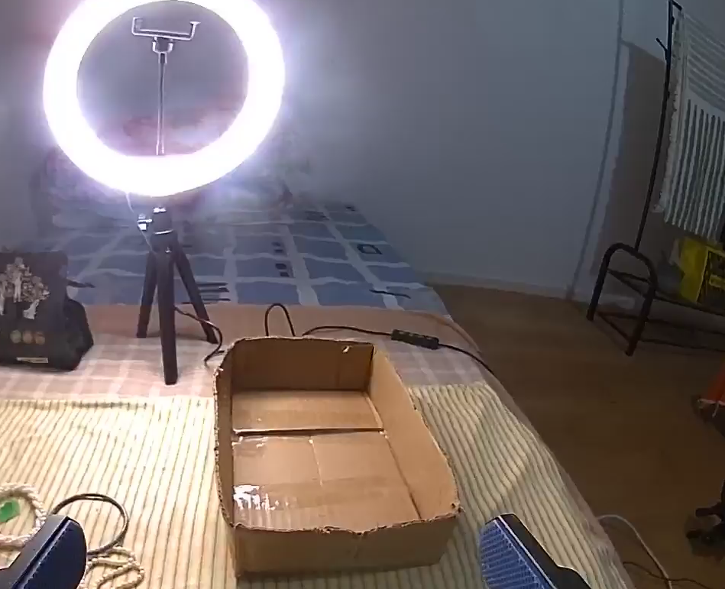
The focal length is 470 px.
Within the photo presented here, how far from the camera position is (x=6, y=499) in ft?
0.950

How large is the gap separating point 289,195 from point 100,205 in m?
0.524

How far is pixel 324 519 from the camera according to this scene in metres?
0.342

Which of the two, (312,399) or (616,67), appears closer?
(312,399)

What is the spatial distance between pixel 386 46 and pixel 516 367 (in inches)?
48.32

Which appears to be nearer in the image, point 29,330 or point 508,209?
point 29,330

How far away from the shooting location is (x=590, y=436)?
113.4 cm

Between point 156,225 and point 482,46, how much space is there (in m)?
1.655

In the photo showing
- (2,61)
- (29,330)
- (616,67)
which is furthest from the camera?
(616,67)

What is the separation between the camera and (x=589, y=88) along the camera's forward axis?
179.6 cm

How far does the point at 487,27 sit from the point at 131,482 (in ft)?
6.342

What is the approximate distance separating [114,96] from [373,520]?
49.3 centimetres

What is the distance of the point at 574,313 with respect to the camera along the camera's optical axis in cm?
198.8

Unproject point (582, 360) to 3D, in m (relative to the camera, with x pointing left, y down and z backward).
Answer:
(-0.803, 0.204, -1.562)

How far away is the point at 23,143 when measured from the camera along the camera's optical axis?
992 mm

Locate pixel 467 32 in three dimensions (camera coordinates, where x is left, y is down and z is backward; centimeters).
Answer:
(-45.0, -104.9, -163.4)

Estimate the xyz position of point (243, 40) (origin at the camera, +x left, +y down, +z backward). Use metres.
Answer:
(0.112, -0.277, -0.441)

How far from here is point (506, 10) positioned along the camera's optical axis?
1.613 metres

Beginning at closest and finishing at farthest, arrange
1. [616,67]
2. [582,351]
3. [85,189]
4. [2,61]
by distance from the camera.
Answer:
[2,61]
[85,189]
[582,351]
[616,67]

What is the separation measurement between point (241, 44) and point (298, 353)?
1.138ft

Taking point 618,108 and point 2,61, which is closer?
point 2,61

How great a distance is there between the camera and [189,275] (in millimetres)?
559

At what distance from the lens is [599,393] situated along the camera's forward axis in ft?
4.448
